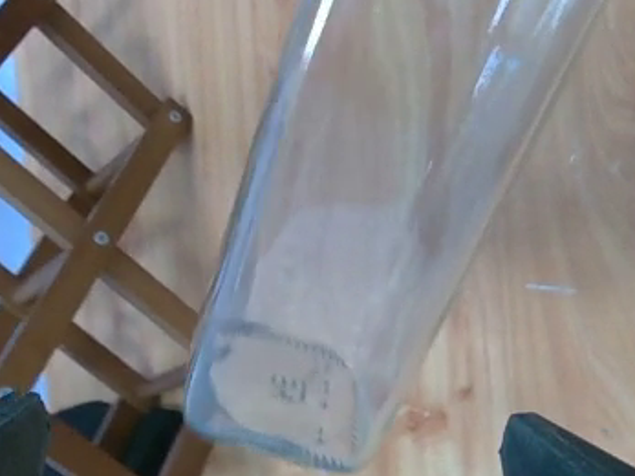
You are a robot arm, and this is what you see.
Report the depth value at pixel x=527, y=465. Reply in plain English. Pixel x=527, y=465 sits about 134 mm away.
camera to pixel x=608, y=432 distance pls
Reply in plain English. It's about 318 mm away.
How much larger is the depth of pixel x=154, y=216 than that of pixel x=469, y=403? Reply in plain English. About 176 mm.
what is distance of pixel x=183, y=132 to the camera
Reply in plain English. Its depth is about 501 mm.
